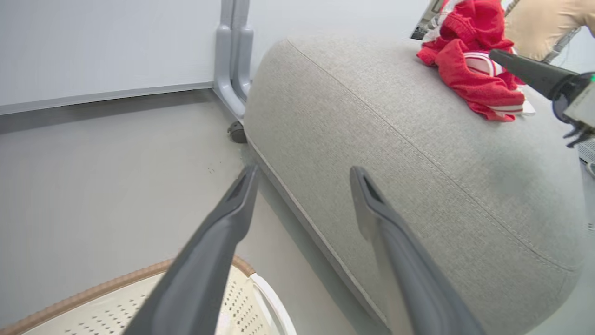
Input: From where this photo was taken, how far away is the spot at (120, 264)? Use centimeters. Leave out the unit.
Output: 36.6
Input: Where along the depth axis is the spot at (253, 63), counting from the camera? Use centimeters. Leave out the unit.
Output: 69.3
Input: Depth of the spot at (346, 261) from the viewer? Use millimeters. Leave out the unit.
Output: 351
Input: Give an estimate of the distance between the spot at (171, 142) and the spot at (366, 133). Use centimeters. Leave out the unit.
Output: 48.4
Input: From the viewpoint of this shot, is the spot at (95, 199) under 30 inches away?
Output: Yes.
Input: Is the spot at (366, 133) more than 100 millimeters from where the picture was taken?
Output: Yes.
